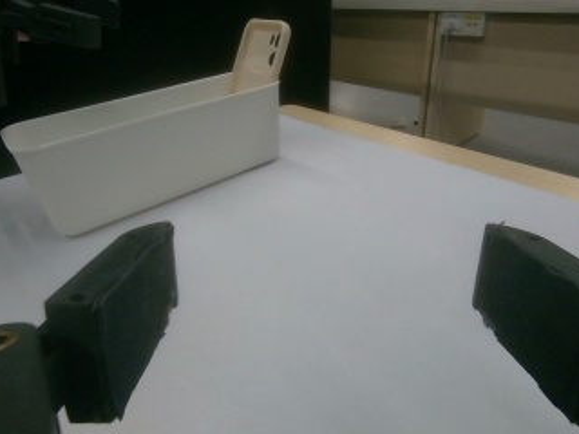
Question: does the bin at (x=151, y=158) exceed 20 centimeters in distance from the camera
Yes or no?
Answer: Yes

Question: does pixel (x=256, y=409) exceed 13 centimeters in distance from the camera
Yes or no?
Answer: Yes

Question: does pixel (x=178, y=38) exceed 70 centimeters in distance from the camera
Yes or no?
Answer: Yes

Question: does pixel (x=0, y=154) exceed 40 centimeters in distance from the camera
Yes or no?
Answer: Yes

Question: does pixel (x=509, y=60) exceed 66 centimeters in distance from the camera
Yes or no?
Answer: Yes

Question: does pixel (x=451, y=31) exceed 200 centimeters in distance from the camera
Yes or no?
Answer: No

